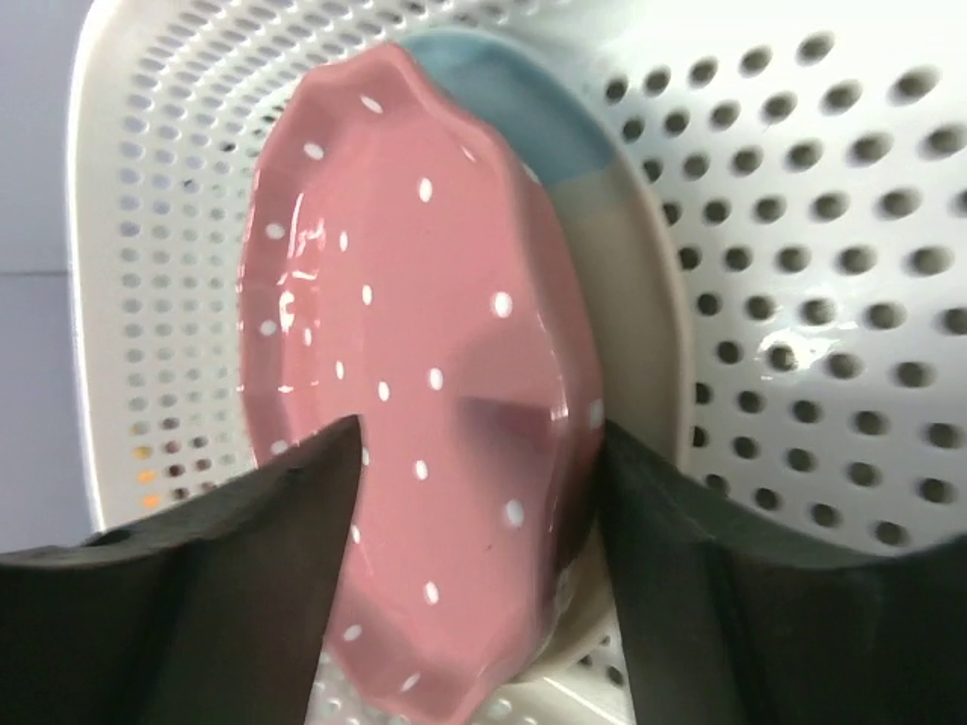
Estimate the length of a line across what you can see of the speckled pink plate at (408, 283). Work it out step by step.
Real span ≈ 16.9 cm
Opposite edges: (335, 66), (501, 683)
Apparent span = sqrt((501 - 335)^2 + (683 - 66)^2) = 639 px
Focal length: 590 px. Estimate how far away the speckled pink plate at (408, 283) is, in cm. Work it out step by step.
Depth = focal length * real span / apparent span = 590 * 16.9 / 639 = 15.6 cm
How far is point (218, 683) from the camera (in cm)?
7.7
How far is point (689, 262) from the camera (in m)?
0.14
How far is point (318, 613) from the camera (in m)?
0.12
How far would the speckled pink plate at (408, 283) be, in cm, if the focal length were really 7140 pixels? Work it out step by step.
Depth = focal length * real span / apparent span = 7140 * 16.9 / 639 = 188.8 cm
